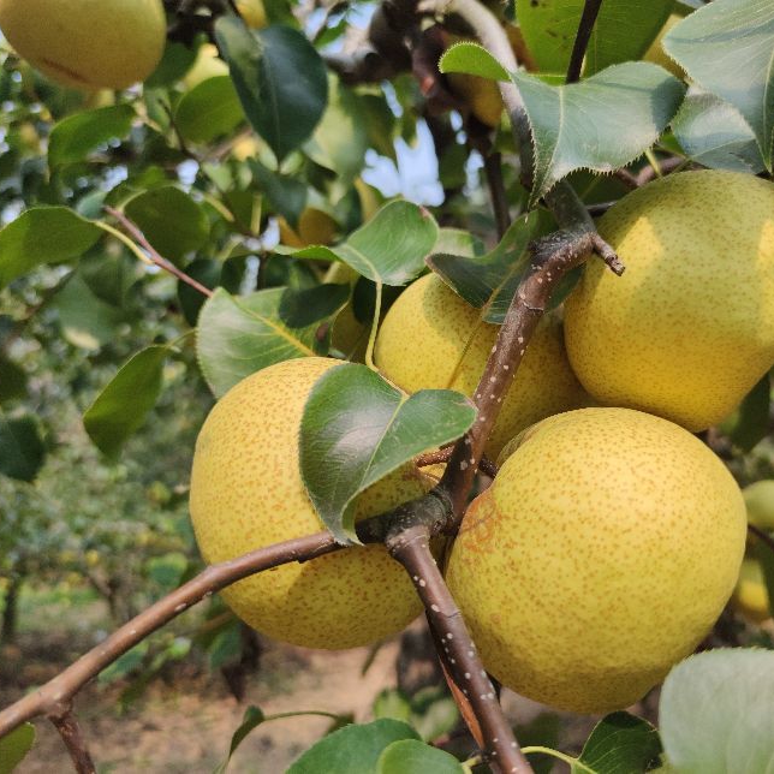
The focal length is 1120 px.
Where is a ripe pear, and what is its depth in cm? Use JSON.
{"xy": [597, 558], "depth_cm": 27.3}
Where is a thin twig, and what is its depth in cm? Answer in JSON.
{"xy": [155, 252], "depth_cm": 42.9}
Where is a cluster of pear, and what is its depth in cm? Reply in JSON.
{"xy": [571, 469], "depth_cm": 28.3}
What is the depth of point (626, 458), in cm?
28.4
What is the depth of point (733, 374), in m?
0.303
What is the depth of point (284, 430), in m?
0.302
